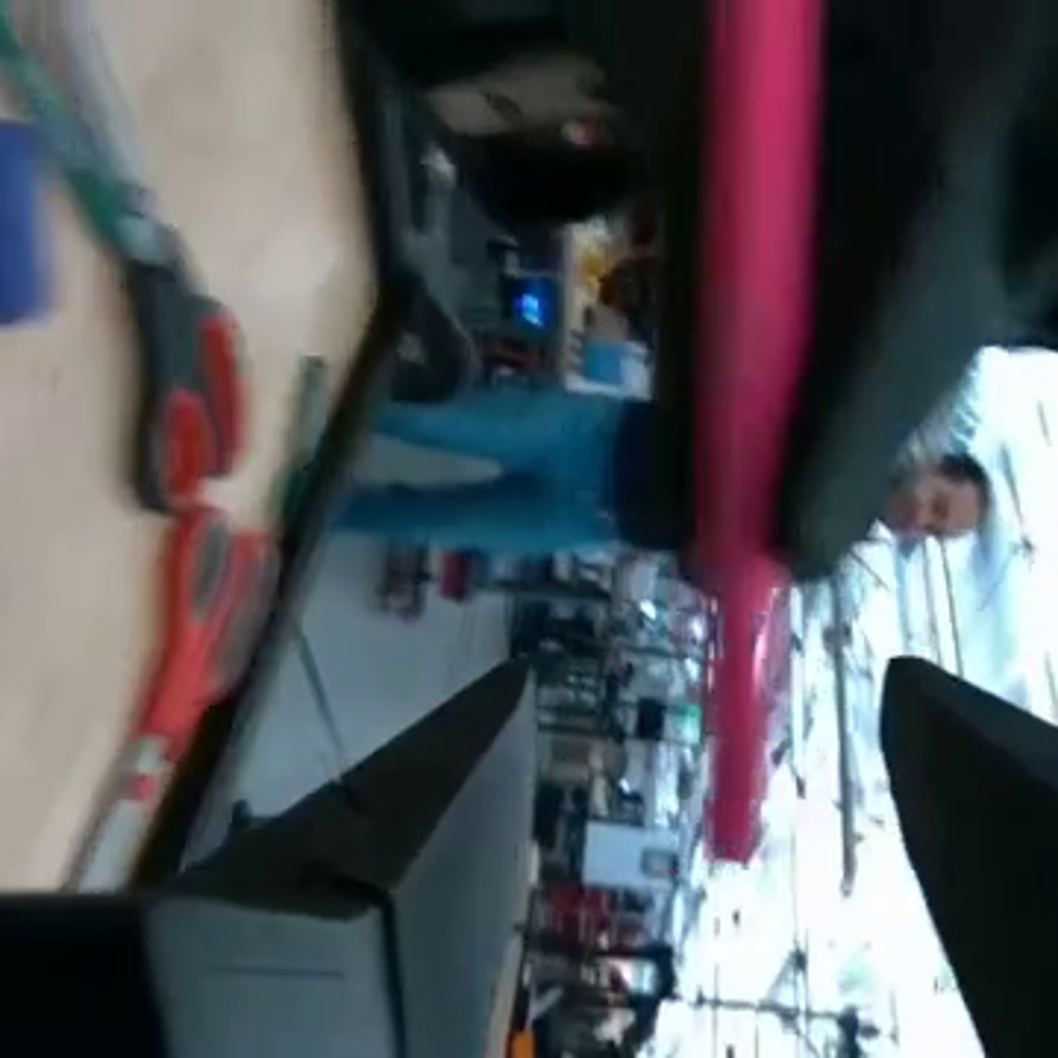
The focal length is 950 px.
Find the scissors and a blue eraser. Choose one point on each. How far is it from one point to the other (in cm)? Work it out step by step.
Scissors: at (218, 559), depth ≈ 37.3 cm
Blue eraser: at (4, 163), depth ≈ 23.0 cm
Offset across the image ≈ 10.1 cm
Depth offset = 37.3 − 23.0 = 14.3 cm
Total distance = √(offset across the image² + depth offset²) = √(10.1² + 14.3²) = 17.5 cm
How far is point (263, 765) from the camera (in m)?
2.705
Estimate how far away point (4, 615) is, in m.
0.260
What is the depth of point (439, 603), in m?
4.609
